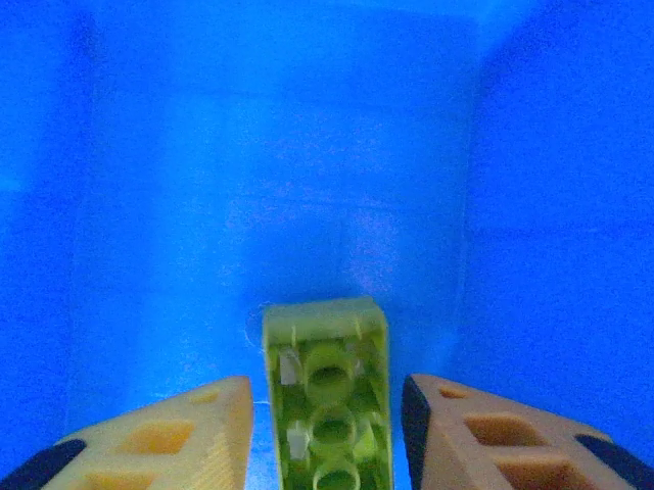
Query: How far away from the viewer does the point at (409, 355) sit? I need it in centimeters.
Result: 13.4 centimeters.
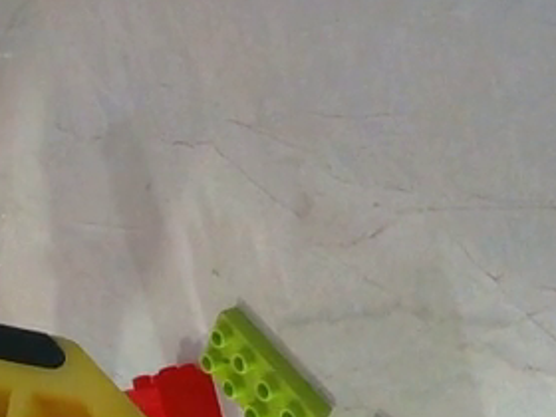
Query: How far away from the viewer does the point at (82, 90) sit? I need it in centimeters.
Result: 41.7 centimeters.
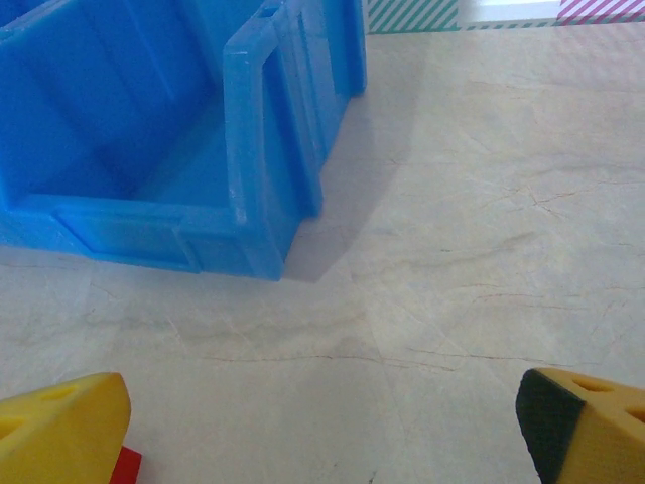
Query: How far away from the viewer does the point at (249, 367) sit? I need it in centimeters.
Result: 18.0 centimeters.
